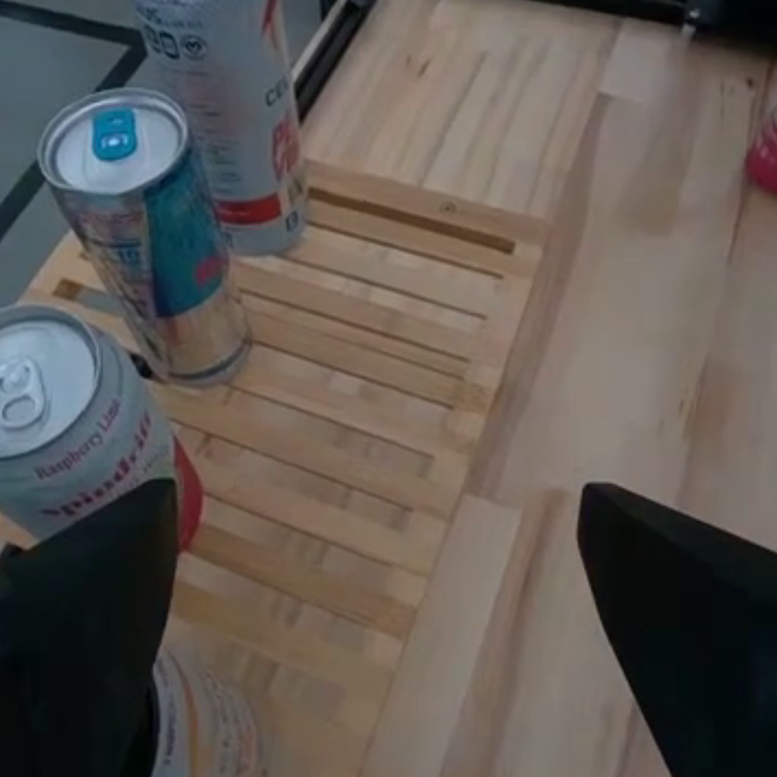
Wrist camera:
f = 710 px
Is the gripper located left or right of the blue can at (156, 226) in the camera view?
right
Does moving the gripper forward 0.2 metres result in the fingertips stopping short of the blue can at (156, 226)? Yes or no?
No
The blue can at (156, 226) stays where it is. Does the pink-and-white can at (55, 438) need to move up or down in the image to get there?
up
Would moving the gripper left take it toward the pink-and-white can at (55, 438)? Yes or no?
Yes
